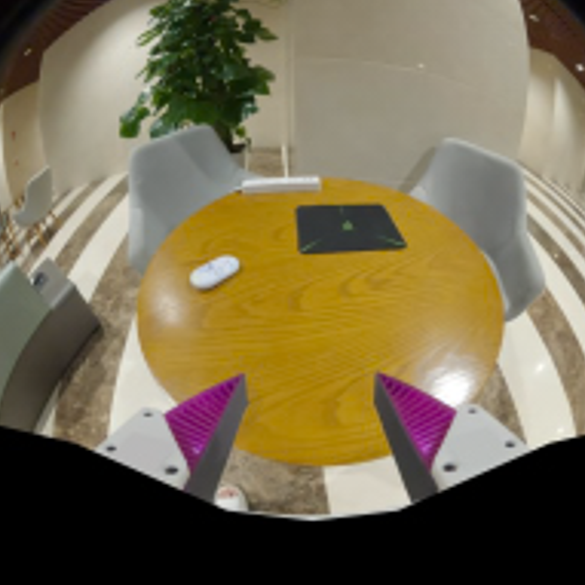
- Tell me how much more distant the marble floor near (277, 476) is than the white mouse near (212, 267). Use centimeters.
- The additional distance from the camera to the marble floor near (277, 476), beyond the white mouse near (212, 267), is 38.3 cm.
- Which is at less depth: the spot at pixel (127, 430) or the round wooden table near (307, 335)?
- In the comparison between the spot at pixel (127, 430) and the round wooden table near (307, 335), the closer to the camera is the spot at pixel (127, 430).
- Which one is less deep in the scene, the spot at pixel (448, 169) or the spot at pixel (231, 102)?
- Checking the spot at pixel (448, 169) against the spot at pixel (231, 102), the one with less depth is the spot at pixel (448, 169).
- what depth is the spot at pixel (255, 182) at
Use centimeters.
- The camera sees the spot at pixel (255, 182) at a depth of 75.5 cm.
